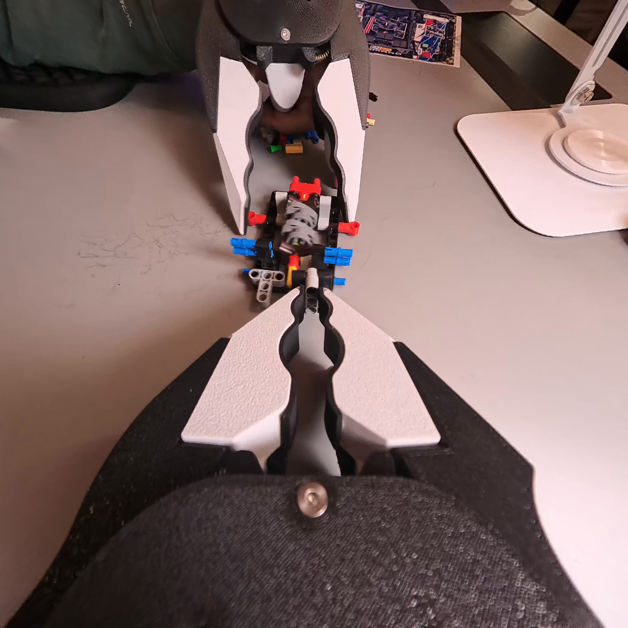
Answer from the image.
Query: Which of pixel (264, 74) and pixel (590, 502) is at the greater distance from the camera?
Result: In this photo, of pixel (264, 74) and pixel (590, 502), the more distant one is pixel (264, 74).
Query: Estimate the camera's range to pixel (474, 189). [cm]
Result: The distance between the lens and pixel (474, 189) is 23.5 cm.
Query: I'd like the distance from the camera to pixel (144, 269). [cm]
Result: Pixel (144, 269) has a depth from the camera of 19.0 cm.
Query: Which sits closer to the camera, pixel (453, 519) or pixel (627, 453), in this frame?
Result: Of pixel (627, 453) and pixel (453, 519), the one nearer the lens is pixel (453, 519).
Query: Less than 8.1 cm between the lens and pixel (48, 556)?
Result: No
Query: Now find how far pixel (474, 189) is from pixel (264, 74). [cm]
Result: The straight-line distance between pixel (264, 74) and pixel (474, 189) is 19.5 cm.
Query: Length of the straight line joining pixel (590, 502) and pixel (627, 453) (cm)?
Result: As the crow flies, pixel (590, 502) to pixel (627, 453) is 3.8 cm.
